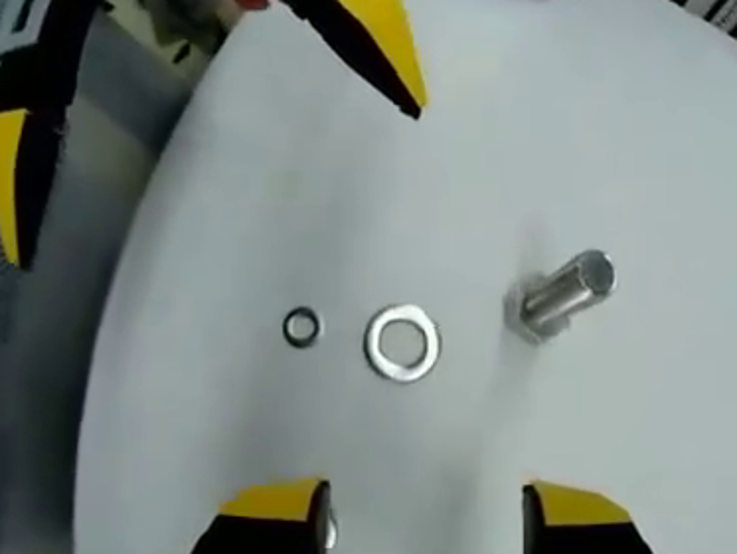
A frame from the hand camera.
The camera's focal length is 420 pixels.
Say the depth of the large washer at 406,343.
Answer: roughly 0.190 m
How far is the large bolt at 562,297 from the small washer at 301,331?
Answer: roughly 0.115 m
From the camera, how far is pixel 483,90?
Answer: roughly 0.234 m
Does the gap between the lens and the small washer at 301,331 exceed 0.09 m?
Answer: yes
Determine whether the large bolt at 562,297 or pixel 123,394 is closer to the camera.
Answer: the large bolt at 562,297
camera-to-pixel 718,115 minus camera-to-pixel 196,313?
Answer: roughly 0.044 m
